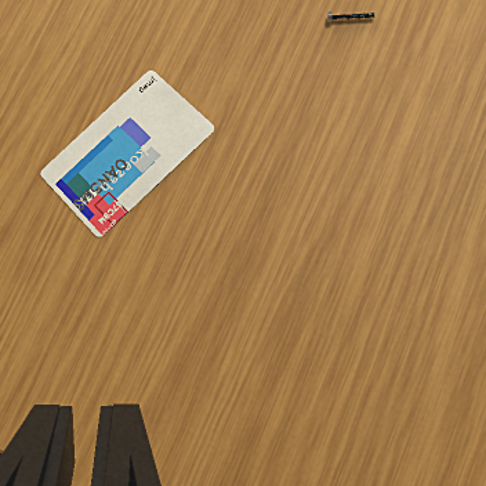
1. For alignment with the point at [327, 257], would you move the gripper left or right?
right
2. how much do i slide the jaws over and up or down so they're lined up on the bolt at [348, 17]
right by 12 cm; up by 6 cm
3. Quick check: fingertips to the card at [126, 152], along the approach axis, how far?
around 26 cm
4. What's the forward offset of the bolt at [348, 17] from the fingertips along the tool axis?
around 27 cm
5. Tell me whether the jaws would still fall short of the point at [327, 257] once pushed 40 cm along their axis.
no
